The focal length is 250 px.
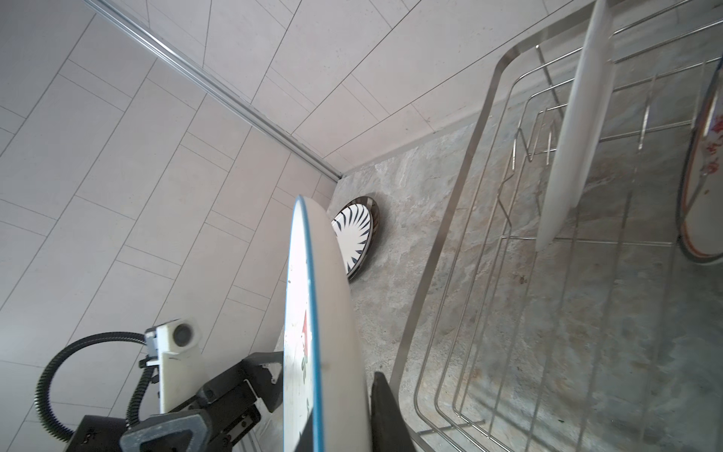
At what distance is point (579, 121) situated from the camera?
0.16 meters

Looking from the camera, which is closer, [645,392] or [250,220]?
[645,392]

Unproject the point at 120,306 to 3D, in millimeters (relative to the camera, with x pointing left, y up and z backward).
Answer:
(541, -139, -604)

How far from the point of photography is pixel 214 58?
616 mm

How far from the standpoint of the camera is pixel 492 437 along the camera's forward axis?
0.26 metres

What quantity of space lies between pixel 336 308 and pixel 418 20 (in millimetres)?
478

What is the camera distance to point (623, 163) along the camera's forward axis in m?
0.26

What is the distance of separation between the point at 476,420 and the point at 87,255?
2.651 feet

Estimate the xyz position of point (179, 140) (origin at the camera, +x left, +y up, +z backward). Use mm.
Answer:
(443, 255, -668)

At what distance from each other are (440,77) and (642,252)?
378 millimetres

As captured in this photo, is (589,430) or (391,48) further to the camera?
(391,48)

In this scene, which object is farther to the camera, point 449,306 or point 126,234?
point 126,234

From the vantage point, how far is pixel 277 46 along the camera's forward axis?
52.2 cm

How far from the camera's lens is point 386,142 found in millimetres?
660

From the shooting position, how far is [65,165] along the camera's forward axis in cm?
56.1

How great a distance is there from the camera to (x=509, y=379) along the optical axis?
265 mm

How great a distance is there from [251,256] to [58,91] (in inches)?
20.91
